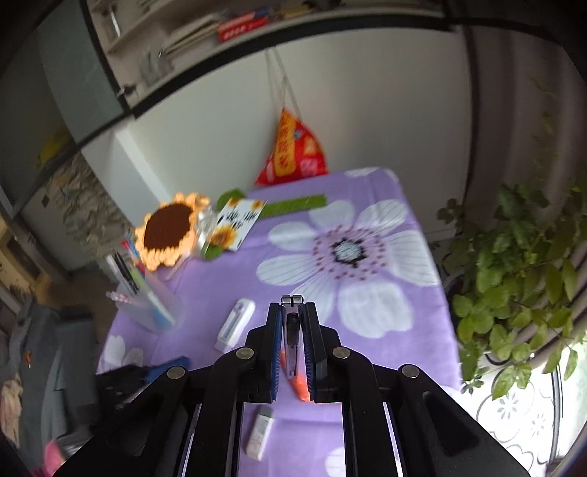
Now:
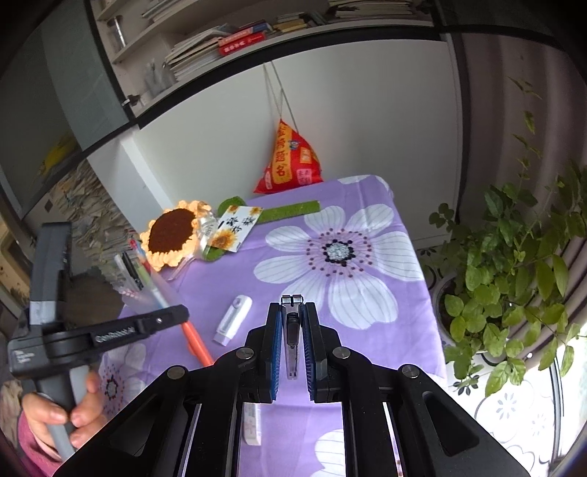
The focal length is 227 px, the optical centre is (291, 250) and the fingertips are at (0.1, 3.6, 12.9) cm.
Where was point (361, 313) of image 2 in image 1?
[375, 321]
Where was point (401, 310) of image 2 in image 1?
[417, 317]
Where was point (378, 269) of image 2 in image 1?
[392, 272]
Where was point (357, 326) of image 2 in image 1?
[371, 334]
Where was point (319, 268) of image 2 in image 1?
[328, 270]
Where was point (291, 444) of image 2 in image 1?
[301, 460]
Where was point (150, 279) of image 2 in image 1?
[144, 282]
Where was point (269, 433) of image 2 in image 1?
[278, 448]
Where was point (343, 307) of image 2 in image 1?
[356, 313]
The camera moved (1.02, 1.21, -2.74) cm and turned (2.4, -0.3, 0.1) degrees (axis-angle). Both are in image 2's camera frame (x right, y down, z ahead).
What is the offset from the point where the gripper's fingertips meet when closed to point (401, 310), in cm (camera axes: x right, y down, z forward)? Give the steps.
Same point in image 1: (417, 317)
Lens distortion: too large to triangulate
Estimated depth ≈ 23.6 cm
Right of the camera ≈ 12.8 cm
Down from the camera ≈ 6.9 cm
Offset = (right, down, depth) - fingertips = (12.8, 6.9, 23.6) - (0.1, 3.6, 12.9) = (12.7, 3.3, 10.7) cm
Between the fingers? no
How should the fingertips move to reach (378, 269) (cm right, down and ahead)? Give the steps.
Same point in image 1: (392, 272)
Lens distortion: too large to triangulate
Estimated depth ≈ 28.7 cm
Right of the camera ≈ 11.6 cm
Down from the camera ≈ 2.5 cm
Offset = (right, down, depth) - fingertips = (11.6, 2.5, 28.7) - (0.1, 3.6, 12.9) = (11.5, -1.1, 15.8) cm
Between the fingers? no
